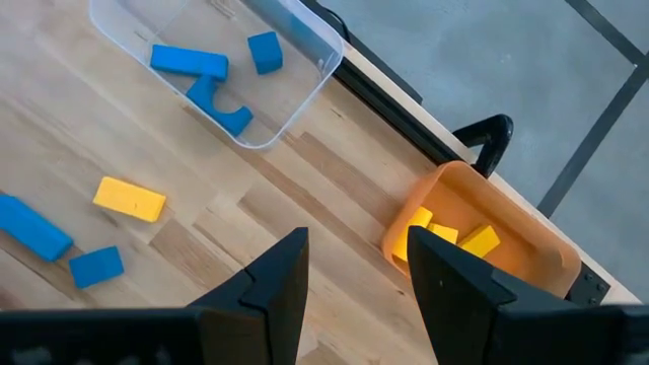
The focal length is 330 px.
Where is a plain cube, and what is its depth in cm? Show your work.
Pixel: (262, 42)
Edge pixels: (253, 57), (280, 48)
Size in pixels = √((280 − 253)² + (57 − 48)²) = 28 px
Physical size ≈ 3.0 cm
Distance from the camera = focal length × physical size / size in pixels = 330 × 3.0 / 28 = 35.4 cm
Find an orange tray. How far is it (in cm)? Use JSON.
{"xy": [532, 254], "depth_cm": 40.5}
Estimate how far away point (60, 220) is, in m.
0.336
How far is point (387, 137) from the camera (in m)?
0.397
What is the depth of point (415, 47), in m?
1.366
